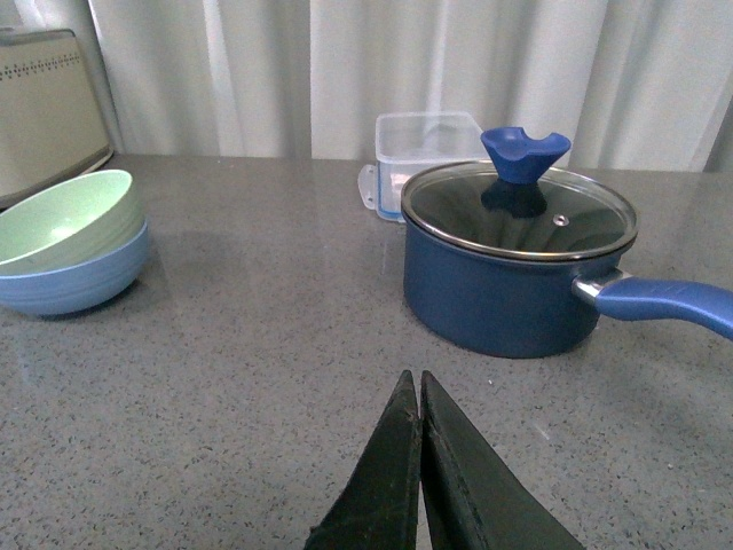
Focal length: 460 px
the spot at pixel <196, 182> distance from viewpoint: 640 mm.
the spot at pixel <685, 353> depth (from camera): 332 mm.
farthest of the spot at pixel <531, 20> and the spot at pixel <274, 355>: The spot at pixel <531, 20>.
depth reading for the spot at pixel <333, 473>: 248 mm.
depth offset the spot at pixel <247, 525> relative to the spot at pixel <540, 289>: -63 mm.
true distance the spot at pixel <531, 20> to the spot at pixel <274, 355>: 563 mm.
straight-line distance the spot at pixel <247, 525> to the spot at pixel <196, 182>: 522 mm.
